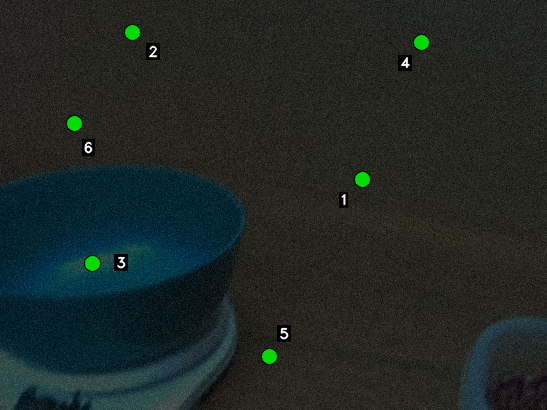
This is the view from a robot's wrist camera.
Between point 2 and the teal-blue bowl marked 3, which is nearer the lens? teal-blue bowl marked 3
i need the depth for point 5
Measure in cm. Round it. 40
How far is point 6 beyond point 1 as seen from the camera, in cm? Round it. 15
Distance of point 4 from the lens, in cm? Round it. 57
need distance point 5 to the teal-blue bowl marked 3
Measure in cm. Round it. 14
